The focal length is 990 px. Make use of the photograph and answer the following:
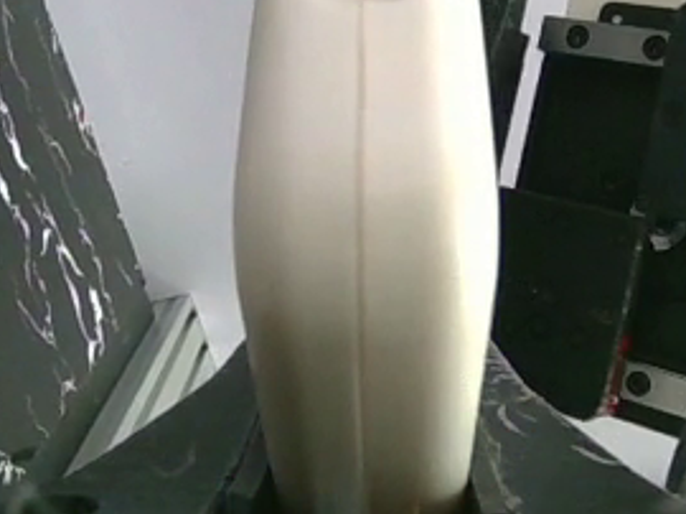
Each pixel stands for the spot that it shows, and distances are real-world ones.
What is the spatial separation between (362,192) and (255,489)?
0.031 meters

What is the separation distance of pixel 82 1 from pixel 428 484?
26.91 inches

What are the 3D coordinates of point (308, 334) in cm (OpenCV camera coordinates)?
(-0.2, 0.5, 6.7)

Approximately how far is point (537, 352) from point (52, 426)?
362 mm

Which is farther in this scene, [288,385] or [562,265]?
[562,265]

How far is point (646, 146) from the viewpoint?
238 mm

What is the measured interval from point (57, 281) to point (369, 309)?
53.8 centimetres

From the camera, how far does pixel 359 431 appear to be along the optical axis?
73 millimetres

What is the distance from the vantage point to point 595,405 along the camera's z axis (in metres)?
0.230

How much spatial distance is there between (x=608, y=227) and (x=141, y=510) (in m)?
0.173

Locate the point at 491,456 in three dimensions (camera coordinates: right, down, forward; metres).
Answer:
(0.013, 0.018, 0.089)

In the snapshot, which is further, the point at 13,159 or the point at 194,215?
the point at 194,215

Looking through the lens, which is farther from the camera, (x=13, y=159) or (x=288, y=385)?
(x=13, y=159)

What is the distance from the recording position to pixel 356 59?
0.069 meters

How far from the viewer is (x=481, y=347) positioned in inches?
2.83

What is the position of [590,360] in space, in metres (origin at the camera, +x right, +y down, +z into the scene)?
(0.058, 0.024, 0.230)

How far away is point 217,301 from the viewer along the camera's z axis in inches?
31.51

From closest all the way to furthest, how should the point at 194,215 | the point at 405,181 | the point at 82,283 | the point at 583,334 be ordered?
1. the point at 405,181
2. the point at 583,334
3. the point at 82,283
4. the point at 194,215

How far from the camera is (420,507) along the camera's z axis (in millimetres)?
82

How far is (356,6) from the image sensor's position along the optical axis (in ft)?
0.237

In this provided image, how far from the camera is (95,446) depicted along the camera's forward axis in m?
0.574

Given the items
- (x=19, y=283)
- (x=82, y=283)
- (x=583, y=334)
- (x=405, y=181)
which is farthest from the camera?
(x=82, y=283)
